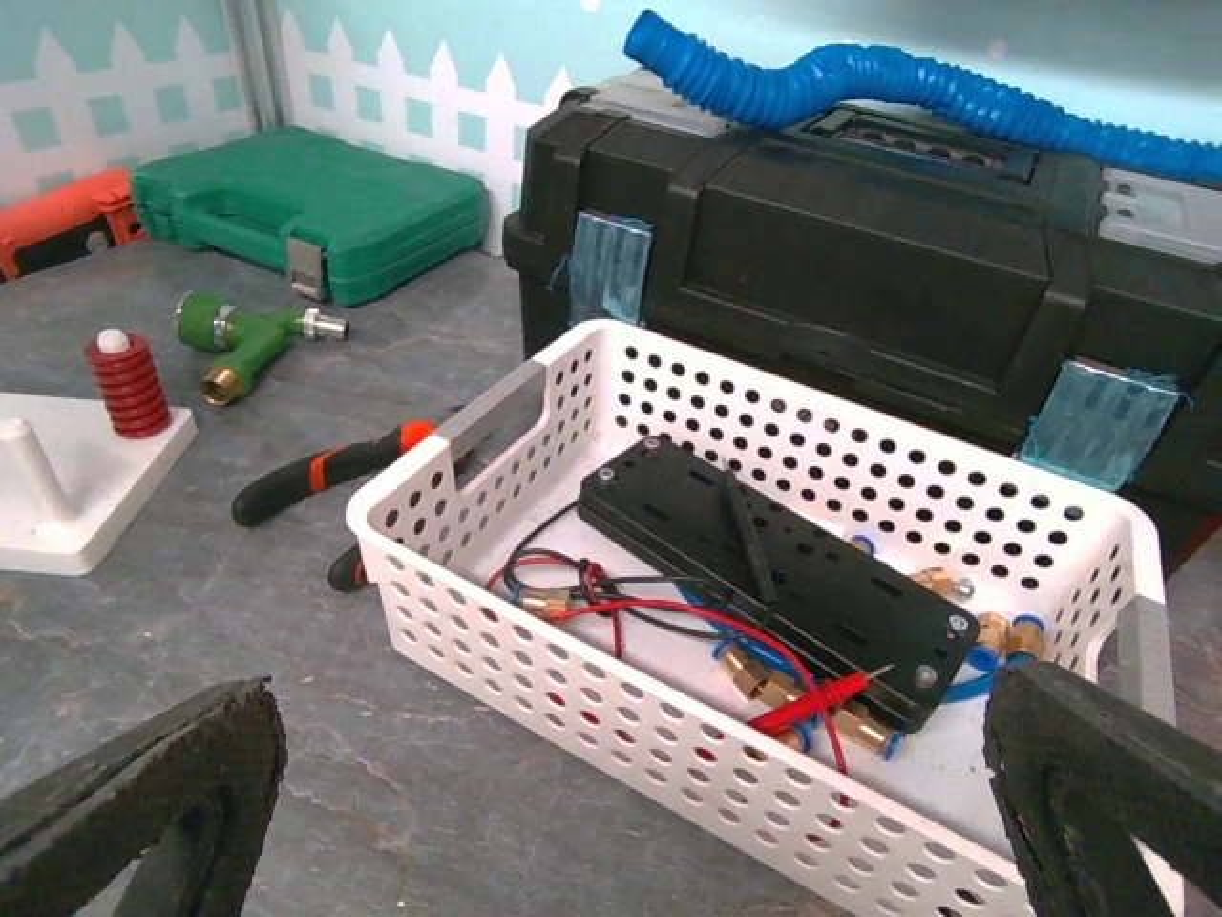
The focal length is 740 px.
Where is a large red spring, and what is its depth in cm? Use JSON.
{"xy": [121, 358], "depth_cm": 38.2}
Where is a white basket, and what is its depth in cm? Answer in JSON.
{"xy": [1054, 549], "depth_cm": 35.0}
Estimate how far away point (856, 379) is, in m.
0.369
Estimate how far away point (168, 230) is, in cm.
61.2
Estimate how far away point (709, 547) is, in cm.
35.8
